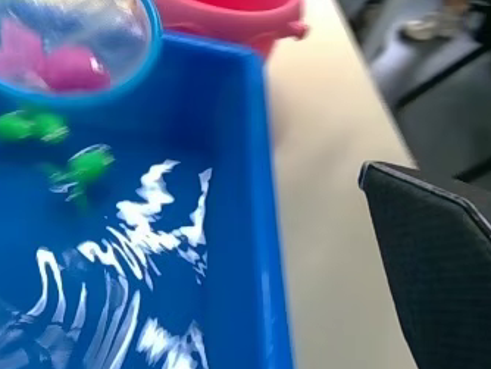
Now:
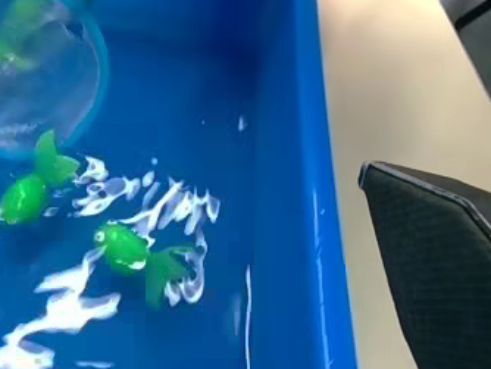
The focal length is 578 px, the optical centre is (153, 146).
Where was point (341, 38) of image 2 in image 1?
[290, 130]
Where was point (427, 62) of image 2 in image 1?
[368, 153]
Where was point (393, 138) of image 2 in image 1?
[337, 228]
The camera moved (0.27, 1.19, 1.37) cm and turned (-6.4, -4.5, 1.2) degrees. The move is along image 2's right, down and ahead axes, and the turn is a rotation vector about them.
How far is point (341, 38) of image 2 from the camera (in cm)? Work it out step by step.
In image 1: (290, 130)
Lens distortion: small
With the camera's turn undone = (290, 130) rotated by (6.4, 4.5, -1.2) degrees = (340, 60)
Parallax in y = 60 − 38 = 22 px
Pixels from centre = 60 − 146 = -86 px
Depth = (focal length × move down − pixels from centre × move ahead) ÷ parallax = (578 × 1.19 − (-86) × 1.37) ÷ 22 = (687.82 − (-117.82)) ÷ 22 = 805.64 ÷ 22 = 36.6 cm
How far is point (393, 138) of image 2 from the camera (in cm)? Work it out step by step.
In image 1: (337, 228)
Lens distortion: small
With the camera's turn undone = (337, 228) rotated by (6.4, 4.5, -1.2) degrees = (387, 160)
Parallax in y = 160 − 138 = 22 px
Pixels from centre = 160 − 146 = 14 px
Depth = (focal length × move down − pixels from centre × move ahead) ÷ parallax = (578 × 1.19 − 14 × 1.37) ÷ 22 = (687.82 − 19.18) ÷ 22 = 668.64 ÷ 22 = 30.4 cm
